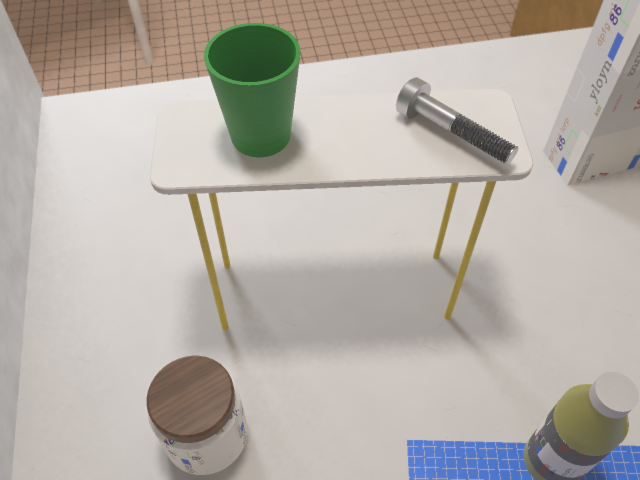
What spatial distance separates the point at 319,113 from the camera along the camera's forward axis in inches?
20.48

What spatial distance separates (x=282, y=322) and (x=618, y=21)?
0.443 meters

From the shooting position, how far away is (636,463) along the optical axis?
1.929ft

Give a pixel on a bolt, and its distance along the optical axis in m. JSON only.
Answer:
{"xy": [451, 120], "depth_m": 0.486}

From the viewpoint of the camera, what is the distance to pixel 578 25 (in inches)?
65.13

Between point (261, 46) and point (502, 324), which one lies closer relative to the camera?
point (261, 46)

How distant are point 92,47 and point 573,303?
1.777 m

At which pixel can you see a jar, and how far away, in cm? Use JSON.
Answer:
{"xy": [197, 414], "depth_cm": 51.7}

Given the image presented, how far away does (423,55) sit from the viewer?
92.2 centimetres

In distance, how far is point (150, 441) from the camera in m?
0.601

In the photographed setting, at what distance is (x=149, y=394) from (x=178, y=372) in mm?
28

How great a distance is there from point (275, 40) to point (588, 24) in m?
1.396

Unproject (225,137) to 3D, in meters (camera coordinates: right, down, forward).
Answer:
(-0.073, -0.079, 0.505)

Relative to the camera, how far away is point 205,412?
518 mm

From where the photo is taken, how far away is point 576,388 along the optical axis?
0.504m

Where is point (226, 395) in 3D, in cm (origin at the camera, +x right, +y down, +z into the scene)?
(-7.6, 12.6, 52.6)

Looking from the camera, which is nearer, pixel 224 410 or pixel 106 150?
pixel 224 410

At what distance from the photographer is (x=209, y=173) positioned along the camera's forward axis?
483mm

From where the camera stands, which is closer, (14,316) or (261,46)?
(261,46)
